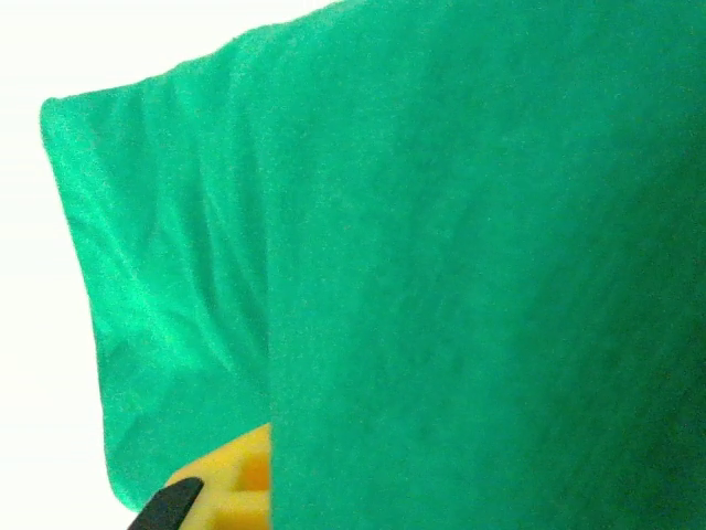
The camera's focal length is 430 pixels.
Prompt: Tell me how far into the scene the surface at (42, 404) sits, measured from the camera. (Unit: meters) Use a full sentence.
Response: Looking through the camera, the surface at (42, 404) is about 0.286 m away.

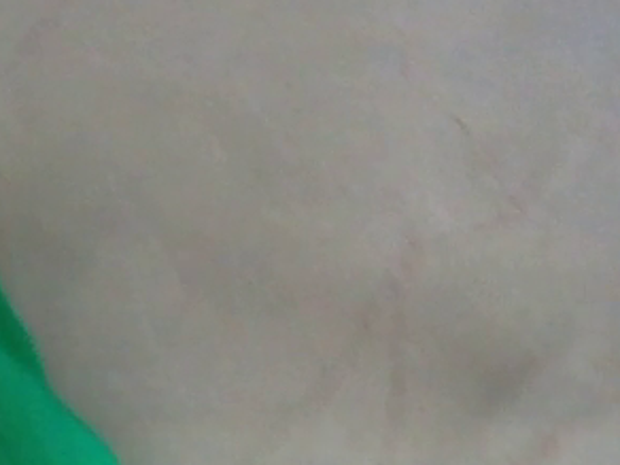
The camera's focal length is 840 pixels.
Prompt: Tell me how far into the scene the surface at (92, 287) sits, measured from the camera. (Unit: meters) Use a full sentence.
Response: Looking through the camera, the surface at (92, 287) is about 0.138 m away.

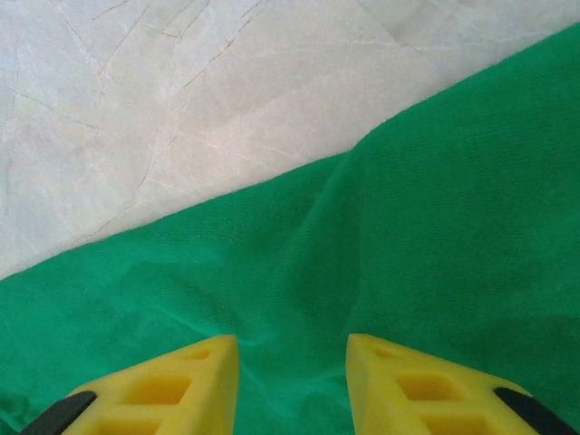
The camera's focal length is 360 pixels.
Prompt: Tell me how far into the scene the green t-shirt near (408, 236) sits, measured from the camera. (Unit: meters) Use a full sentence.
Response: Looking through the camera, the green t-shirt near (408, 236) is about 0.086 m away.

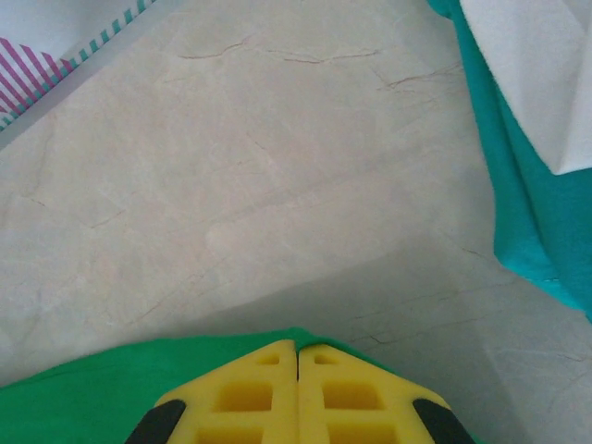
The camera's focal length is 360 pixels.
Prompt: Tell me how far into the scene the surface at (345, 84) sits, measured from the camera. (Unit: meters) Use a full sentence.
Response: Looking through the camera, the surface at (345, 84) is about 0.156 m away.

